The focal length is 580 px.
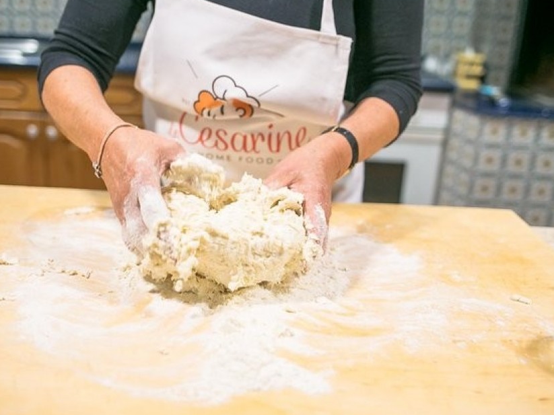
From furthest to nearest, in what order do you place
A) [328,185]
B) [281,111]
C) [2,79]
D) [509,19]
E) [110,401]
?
[509,19], [2,79], [281,111], [328,185], [110,401]

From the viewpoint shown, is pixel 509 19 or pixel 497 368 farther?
pixel 509 19

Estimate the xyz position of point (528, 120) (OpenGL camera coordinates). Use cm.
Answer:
(93, 32, -215)

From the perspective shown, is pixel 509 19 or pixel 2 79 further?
pixel 509 19

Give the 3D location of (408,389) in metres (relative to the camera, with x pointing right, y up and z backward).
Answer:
(0.14, -0.19, -0.60)

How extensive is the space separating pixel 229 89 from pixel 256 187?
278mm

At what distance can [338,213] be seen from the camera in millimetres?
1148

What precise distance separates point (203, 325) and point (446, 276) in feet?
1.33

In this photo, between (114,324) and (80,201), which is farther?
(80,201)

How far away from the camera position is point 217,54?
1.08 meters

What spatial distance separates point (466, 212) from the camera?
120 cm

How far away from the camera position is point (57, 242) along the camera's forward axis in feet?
3.08

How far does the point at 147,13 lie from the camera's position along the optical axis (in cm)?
255

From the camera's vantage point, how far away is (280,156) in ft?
3.75

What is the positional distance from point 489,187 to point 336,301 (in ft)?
5.37

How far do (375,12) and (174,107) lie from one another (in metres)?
0.43

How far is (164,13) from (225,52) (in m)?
0.14

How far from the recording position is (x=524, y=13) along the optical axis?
2.29 m

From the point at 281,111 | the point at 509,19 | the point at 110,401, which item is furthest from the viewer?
the point at 509,19

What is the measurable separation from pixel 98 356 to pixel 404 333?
36 centimetres

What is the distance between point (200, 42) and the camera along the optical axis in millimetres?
1076

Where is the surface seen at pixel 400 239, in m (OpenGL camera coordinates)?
(0.22, -0.06, -1.04)

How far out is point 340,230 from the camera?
1.07 metres
